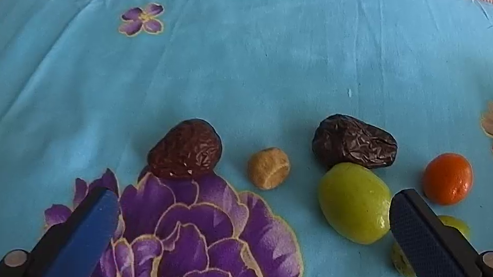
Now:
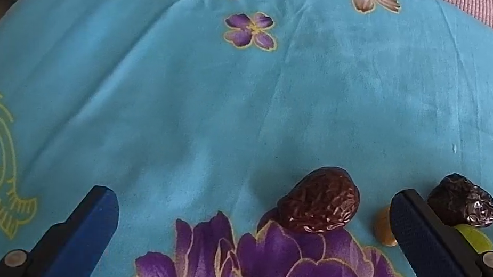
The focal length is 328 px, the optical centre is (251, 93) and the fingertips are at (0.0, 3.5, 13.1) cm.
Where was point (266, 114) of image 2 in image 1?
[149, 85]
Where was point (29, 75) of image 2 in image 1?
out of view
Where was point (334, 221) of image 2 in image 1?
[192, 165]
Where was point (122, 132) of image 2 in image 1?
[38, 118]
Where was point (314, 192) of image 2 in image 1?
[172, 141]
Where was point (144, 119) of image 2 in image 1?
[54, 105]
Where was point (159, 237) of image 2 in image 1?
[61, 193]
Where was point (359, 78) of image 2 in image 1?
[239, 41]
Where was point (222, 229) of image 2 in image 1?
[110, 183]
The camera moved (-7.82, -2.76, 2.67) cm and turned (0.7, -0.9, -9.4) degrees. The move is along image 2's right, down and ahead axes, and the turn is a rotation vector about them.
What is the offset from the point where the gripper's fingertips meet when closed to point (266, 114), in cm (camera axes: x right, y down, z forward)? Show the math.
Same point in image 1: (149, 85)
Lens distortion: small
With the camera's turn undone = (149, 85) rotated by (-0.7, 0.9, 9.4) degrees = (157, 73)
Shift in x = 157 − 266 = -109 px
Pixels from centre = 157 − 251 = -94 px
Depth = (focal length × move right − pixels from centre × move ahead) ÷ shift = (328 × (-7.82) − (-94) × 2.67) ÷ (-109) = (-2564.96 − (-250.98)) ÷ (-109) = -2313.98 ÷ (-109) = 21.2 cm
Right of the camera = (x − centre x) × depth ÷ focal length = (266 − 251) × 21.2 ÷ 328 = 1.0 cm
Down from the camera = (y − centre y) × depth ÷ focal length = (114 − 93) × 21.2 ÷ 328 = 1.4 cm
Offset = (right, down, depth) − fingertips = (1.0, 1.4, 21.2) − (0.0, 3.5, 13.1) = (1.0, -2.1, 8.1) cm
Between the fingers? no
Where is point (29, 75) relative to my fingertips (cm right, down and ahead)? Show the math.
Same point in image 1: out of view, so can't triangulate
Depth ≈ 18.2 cm
Right of the camera ≈ -14.9 cm
Down from the camera ≈ -1.2 cm
Offset = (right, down, depth) − fingertips = (-14.9, -1.2, 18.2) − (0.0, 3.5, 13.1) = (-14.9, -4.7, 5.1) cm
Between the fingers? no
